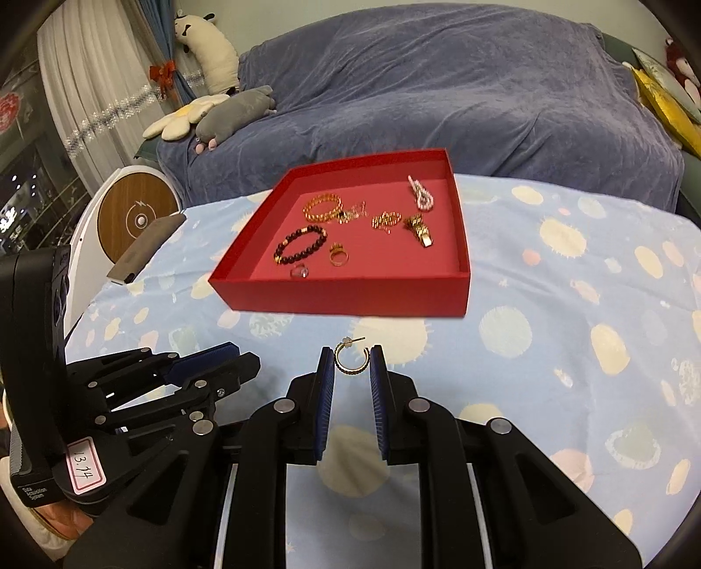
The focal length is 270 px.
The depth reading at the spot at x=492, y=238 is 26 centimeters.
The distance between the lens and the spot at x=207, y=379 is 13 centimeters.
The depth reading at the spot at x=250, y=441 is 6 centimeters.
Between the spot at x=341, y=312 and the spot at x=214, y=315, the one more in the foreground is the spot at x=341, y=312.
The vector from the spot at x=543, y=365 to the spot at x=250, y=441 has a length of 20 centimeters.
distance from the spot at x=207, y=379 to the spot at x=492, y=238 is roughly 28 centimeters
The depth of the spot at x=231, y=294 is 25 centimeters.
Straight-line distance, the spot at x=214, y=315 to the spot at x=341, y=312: 16 centimeters.
